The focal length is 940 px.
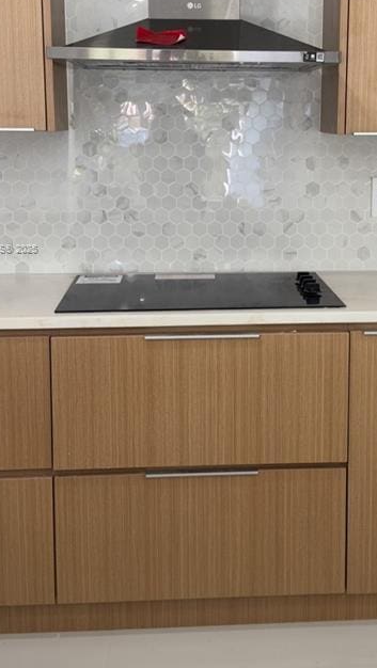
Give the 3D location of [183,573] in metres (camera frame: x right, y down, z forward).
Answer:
(-0.01, 0.67, 2.72)

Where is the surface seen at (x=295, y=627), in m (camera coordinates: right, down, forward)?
(0.31, 0.85, 2.79)

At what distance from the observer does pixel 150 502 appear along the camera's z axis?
8.77ft

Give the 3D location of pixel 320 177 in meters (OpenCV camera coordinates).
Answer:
(0.44, -0.52, 3.08)

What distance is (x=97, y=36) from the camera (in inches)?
104

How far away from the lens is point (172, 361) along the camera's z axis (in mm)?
2580

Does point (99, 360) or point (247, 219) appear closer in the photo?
point (99, 360)

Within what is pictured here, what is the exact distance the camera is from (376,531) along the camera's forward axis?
2.71m

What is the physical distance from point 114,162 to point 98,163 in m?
0.05

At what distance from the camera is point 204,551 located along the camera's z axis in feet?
8.87

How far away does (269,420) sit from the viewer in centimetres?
262

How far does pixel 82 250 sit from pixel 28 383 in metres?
0.69

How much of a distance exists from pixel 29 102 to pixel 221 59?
1.96ft

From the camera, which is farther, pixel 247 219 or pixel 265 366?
pixel 247 219

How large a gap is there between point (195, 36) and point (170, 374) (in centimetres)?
94

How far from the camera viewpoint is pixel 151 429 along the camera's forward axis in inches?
103

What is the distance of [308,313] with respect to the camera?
8.36 ft

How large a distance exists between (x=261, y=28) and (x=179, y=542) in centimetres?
149

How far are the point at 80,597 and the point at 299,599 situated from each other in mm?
627
